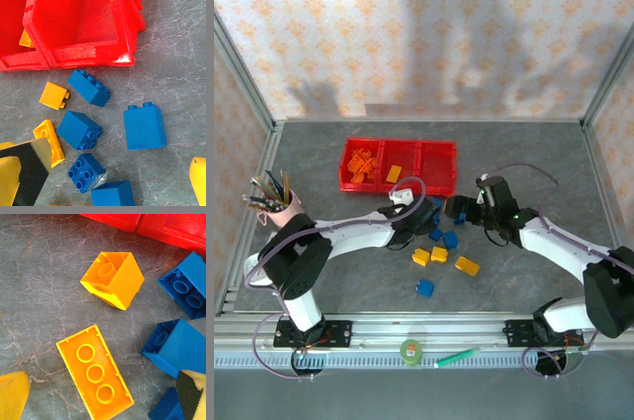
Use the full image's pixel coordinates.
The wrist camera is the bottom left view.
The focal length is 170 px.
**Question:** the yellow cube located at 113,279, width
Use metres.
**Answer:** 0.042

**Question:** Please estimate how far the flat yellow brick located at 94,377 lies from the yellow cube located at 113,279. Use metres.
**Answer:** 0.070

